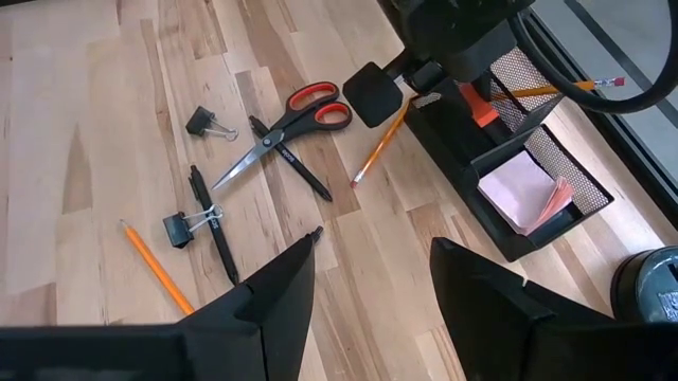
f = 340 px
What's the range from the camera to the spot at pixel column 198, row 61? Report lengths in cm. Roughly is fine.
44

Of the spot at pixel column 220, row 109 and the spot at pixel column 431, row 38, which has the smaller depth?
spot at pixel column 431, row 38

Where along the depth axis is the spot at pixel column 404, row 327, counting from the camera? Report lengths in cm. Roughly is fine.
32

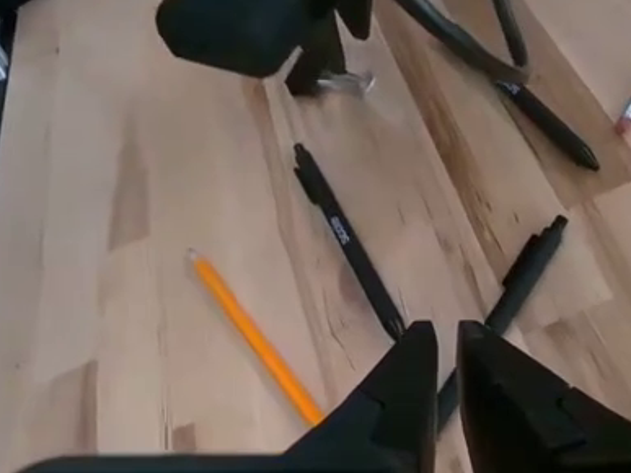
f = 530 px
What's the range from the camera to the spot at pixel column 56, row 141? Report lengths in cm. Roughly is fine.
43

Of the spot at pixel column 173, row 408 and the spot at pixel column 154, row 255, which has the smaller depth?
spot at pixel column 173, row 408

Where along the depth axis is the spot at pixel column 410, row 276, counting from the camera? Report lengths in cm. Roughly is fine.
26

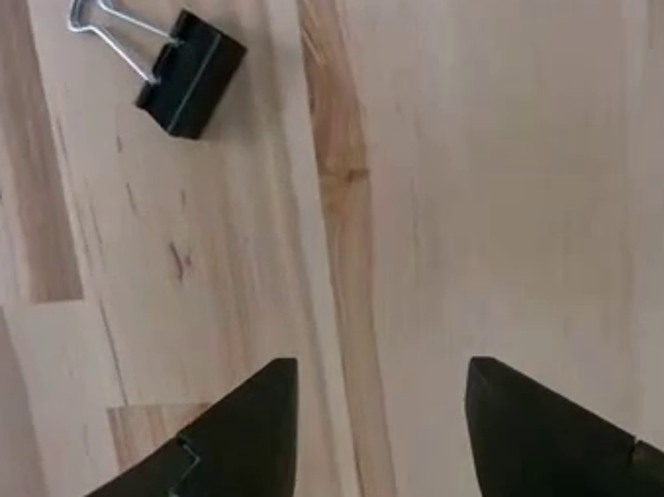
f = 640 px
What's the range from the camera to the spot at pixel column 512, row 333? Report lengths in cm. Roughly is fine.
19

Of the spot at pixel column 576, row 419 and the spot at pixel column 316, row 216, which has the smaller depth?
spot at pixel column 576, row 419

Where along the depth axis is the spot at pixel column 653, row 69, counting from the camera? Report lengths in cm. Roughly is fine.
17

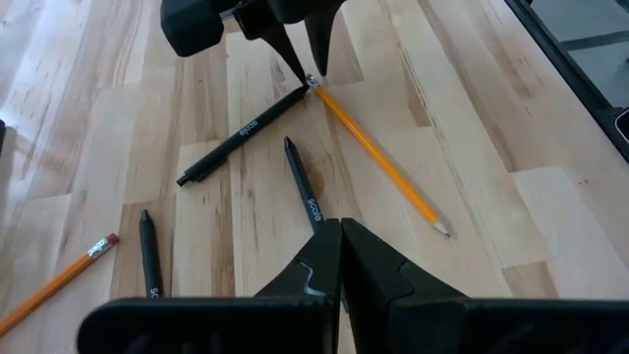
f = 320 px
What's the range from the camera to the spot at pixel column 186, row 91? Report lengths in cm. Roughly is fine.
31

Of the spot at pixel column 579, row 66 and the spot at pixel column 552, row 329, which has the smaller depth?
spot at pixel column 552, row 329

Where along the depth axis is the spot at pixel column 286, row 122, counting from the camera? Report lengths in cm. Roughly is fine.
29

